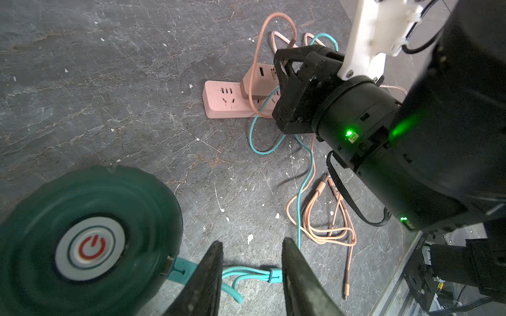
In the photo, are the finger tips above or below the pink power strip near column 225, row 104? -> Below
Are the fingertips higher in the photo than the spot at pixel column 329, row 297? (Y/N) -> Y
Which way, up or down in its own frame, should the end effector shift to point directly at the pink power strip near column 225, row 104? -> Up
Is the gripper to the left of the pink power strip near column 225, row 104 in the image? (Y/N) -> N
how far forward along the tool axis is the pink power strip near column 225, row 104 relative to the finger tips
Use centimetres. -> About 18.4 cm
